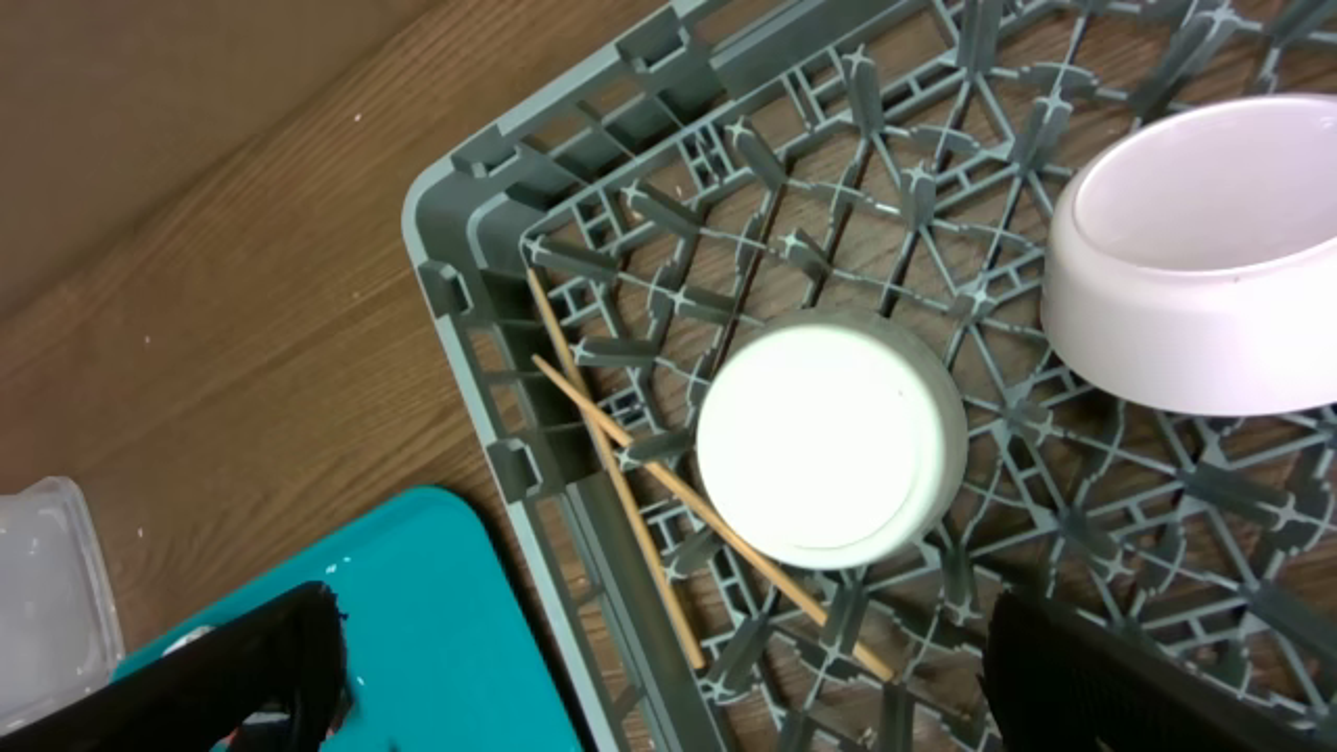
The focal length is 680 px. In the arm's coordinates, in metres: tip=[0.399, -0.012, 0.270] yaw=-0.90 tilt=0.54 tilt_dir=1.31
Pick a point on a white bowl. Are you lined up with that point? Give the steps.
White bowl: at (1191, 268)
Going straight down, the gripper lands at: (820, 463)
Error right in the image ≈ 0.115 m
Error up in the image ≈ 0.068 m
Image right, in the arm's axes = (cos(yaw), sin(yaw)) = (cos(-0.90), sin(-0.90)) = (0.622, -0.783)
Image up, in the arm's axes = (-sin(yaw), cos(yaw)) = (0.783, 0.622)
Move = error right * image right + error up * image up = 0.115 * (0.622, -0.783) + 0.068 * (0.783, 0.622) = (0.125, -0.048) m
New position = tip + move = (0.399, -0.012) + (0.125, -0.048) = (0.524, -0.060) m
Distance to move = sqrt(0.125^2 + (-0.048)^2) = 0.134 m
Lined up (within 0.02 m)? 0.134 >= 0.02, so no
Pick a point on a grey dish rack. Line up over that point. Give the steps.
Grey dish rack: at (805, 153)
Going straight down, the gripper lands at: (820, 463)
Error right in the image ≈ -0.020 m
Error up in the image ≈ 0.151 m
Image right, in the arm's axes = (cos(yaw), sin(yaw)) = (cos(-0.90), sin(-0.90)) = (0.622, -0.783)
Image up, in the arm's axes = (-sin(yaw), cos(yaw)) = (0.783, 0.622)
Move = error right * image right + error up * image up = -0.020 * (0.622, -0.783) + 0.151 * (0.783, 0.622) = (0.106, 0.110) m
New position = tip + move = (0.399, -0.012) + (0.106, 0.110) = (0.505, 0.098) m
Distance to move = sqrt(0.106^2 + 0.110^2) = 0.153 m
Lined up to begin with (within 0.02 m)? 0.153 >= 0.02, so no
